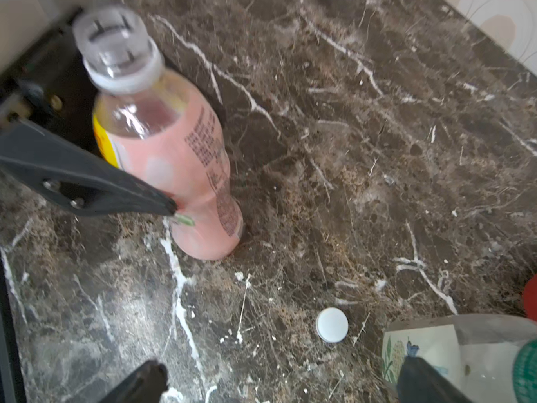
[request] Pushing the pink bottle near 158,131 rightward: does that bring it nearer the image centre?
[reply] Yes.
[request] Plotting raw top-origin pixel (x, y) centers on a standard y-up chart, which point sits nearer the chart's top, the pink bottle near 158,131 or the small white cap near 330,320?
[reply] The small white cap.
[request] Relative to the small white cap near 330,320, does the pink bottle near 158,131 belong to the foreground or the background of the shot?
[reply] The foreground.
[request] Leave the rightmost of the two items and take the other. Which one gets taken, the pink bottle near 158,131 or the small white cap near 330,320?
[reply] The pink bottle.
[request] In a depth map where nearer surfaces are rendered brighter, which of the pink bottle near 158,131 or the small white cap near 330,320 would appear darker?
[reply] The small white cap.
